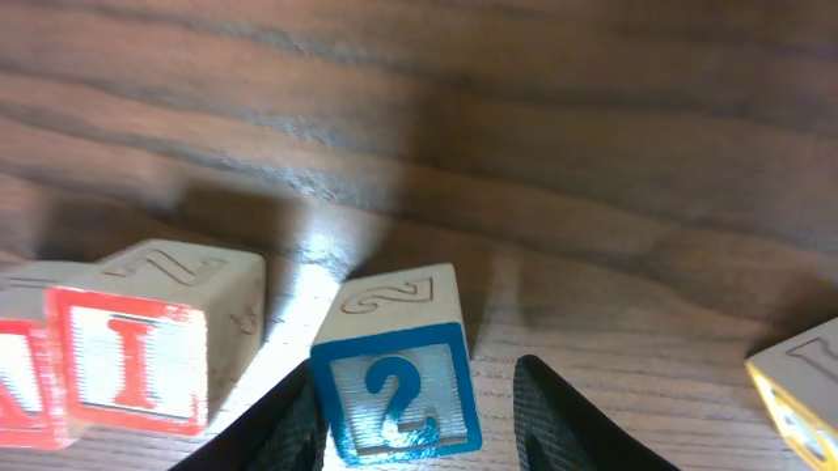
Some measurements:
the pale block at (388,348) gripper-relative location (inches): 0.2 to the left, 0.8 up, 0.4 back
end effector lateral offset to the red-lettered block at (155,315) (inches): 1.9 to the left
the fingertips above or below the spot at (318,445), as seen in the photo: above
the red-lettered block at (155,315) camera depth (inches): 3.1
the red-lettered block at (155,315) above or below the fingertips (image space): above
